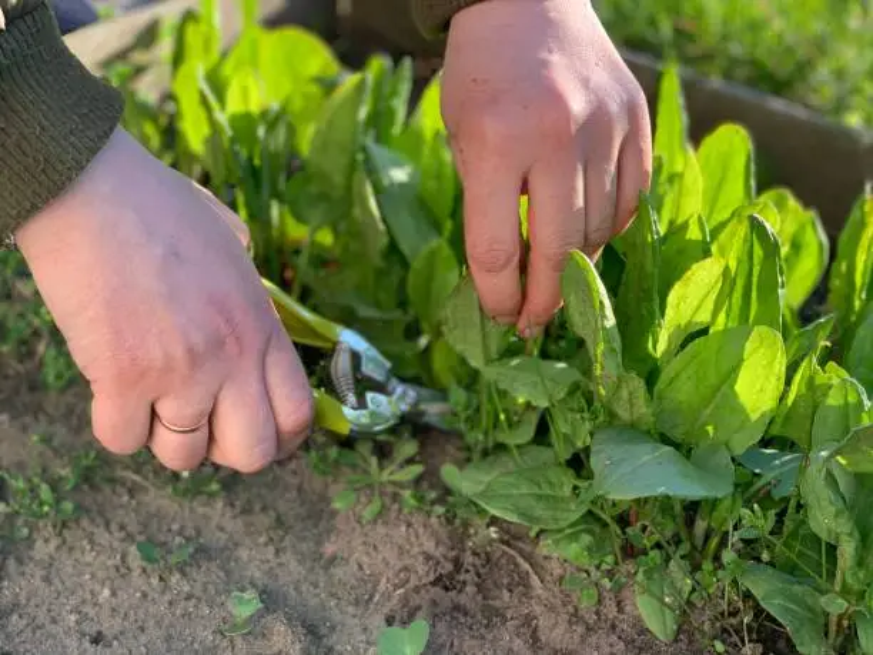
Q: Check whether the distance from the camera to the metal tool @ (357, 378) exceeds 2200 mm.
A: no
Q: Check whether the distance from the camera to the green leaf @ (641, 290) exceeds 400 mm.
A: yes
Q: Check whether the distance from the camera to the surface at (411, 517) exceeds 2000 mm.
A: no
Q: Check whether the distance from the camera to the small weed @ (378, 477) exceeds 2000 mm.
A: no
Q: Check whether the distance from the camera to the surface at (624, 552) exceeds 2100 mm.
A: no
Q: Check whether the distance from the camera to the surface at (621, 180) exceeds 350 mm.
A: yes
